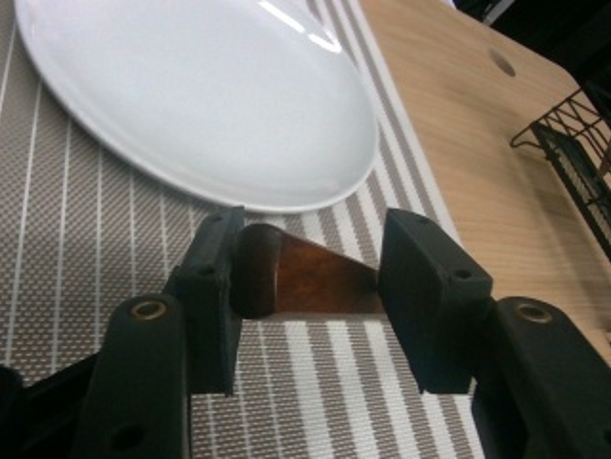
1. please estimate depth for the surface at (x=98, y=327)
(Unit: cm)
14.0 centimeters
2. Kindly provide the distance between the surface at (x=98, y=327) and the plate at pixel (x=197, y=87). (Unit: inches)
5.5 inches
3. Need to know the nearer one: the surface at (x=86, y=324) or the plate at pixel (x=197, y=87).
The surface at (x=86, y=324)
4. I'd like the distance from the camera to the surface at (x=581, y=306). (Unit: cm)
33.2 centimeters
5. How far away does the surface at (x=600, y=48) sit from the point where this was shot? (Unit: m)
1.456 meters
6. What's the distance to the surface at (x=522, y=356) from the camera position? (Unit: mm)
62 millimeters
